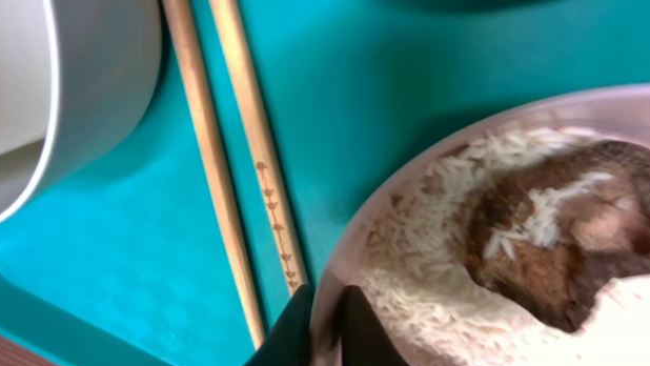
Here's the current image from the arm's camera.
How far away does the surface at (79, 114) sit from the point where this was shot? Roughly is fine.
Roughly 8 cm from the viewpoint.

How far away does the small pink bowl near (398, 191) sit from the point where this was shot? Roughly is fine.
Roughly 10 cm from the viewpoint.

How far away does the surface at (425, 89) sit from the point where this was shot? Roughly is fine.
Roughly 10 cm from the viewpoint.

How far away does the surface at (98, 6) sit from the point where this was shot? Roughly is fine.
Roughly 8 cm from the viewpoint.

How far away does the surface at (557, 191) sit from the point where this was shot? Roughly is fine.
Roughly 8 cm from the viewpoint.

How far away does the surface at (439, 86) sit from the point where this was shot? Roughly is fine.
Roughly 10 cm from the viewpoint.

